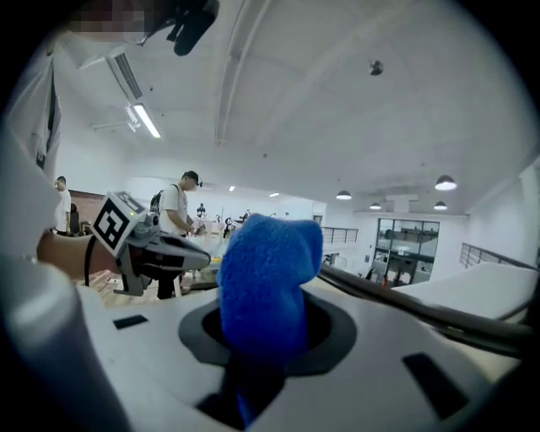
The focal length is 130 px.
Which has the larger distance to the camera, pixel <211, 159> or pixel <351, 302>?
pixel <211, 159>
Is the blue cloth at <264, 279> nearer the camera than pixel <210, 161>, or is it the reverse?
the blue cloth at <264, 279>
How far is pixel <345, 122> away from pixel <200, 109>? Report lengths in centimeters. Write numbers in words.
three hundred twenty centimetres
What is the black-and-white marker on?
The marker is on a white cube attached to the handheld device at the left.
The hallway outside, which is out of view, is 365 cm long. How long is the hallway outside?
365 cm
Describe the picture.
A fisheye view of a bright, white indoor space shows a fuzzy blue object up close, a handheld device with a marker cube at the left, and people in the background.
Estimate how far the blue cloth at <264, 279> lies from pixel <351, 302> in the physical scene. Report lengths in centimeters. Write numbers in words.
five centimetres
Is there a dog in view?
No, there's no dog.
